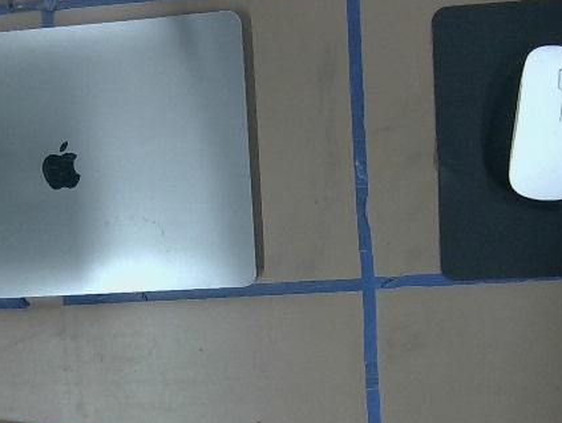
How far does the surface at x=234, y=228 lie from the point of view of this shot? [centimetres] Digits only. 48.7
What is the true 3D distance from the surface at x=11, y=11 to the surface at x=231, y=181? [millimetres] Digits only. 226
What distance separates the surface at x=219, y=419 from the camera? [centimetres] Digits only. 49.7
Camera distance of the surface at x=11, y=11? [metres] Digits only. 0.499
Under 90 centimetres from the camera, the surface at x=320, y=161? Yes.
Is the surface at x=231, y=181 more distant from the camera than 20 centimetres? Yes.
